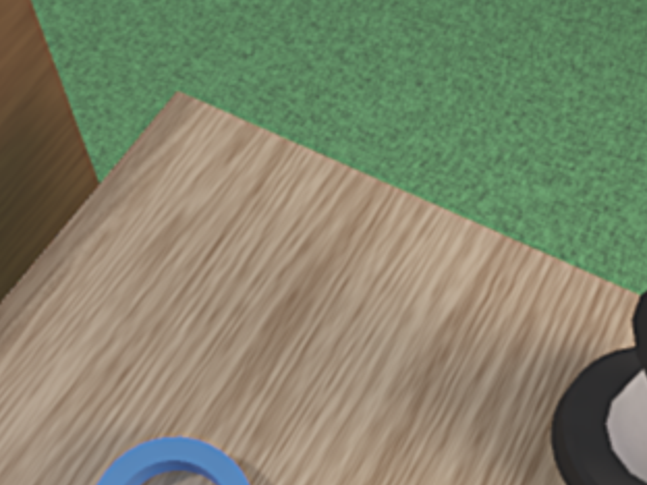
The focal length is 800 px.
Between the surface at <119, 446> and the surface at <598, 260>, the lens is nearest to the surface at <119, 446>.
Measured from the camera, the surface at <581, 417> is fifty-two centimetres away.
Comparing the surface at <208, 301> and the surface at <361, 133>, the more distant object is the surface at <361, 133>.
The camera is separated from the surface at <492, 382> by fifty-six centimetres.
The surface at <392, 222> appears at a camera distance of sixty-three centimetres.
